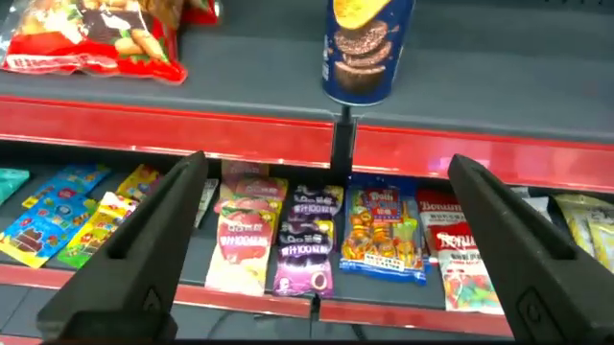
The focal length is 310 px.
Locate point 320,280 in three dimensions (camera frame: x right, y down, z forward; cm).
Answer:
(2.7, 18.0, 56.7)

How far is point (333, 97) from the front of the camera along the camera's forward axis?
0.897ft

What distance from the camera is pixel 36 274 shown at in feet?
1.927

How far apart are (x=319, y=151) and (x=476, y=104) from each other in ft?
0.475

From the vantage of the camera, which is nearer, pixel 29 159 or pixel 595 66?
pixel 595 66

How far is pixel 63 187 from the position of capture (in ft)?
2.221

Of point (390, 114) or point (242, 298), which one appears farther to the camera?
point (242, 298)

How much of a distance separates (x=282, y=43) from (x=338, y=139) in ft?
0.476

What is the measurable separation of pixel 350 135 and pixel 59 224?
664 mm

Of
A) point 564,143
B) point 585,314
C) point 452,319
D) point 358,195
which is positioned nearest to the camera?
point 585,314

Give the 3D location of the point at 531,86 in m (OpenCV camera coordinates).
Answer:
(0.219, -0.091, 0.302)

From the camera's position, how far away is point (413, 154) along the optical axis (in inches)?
10.23

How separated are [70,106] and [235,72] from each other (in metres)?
0.145

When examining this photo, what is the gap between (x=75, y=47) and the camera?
283mm

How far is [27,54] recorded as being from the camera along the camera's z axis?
290 mm

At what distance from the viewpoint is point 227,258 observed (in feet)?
1.907

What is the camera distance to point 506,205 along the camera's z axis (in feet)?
0.329

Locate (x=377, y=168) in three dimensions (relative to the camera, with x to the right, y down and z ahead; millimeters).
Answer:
(60, -10, 265)

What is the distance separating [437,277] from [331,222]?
22.2 cm

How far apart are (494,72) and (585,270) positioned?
0.302 metres

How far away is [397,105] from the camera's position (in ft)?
0.883

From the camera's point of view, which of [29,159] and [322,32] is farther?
[29,159]

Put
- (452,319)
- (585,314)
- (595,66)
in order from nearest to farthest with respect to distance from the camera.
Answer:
(585,314)
(595,66)
(452,319)
